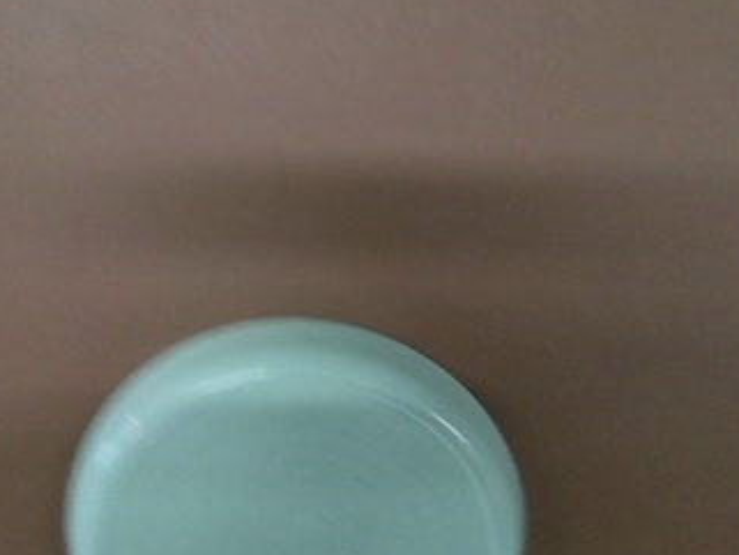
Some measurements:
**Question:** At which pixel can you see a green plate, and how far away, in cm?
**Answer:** column 293, row 553, 34.8 cm

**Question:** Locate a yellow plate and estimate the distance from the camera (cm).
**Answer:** No yellow plate in this image.

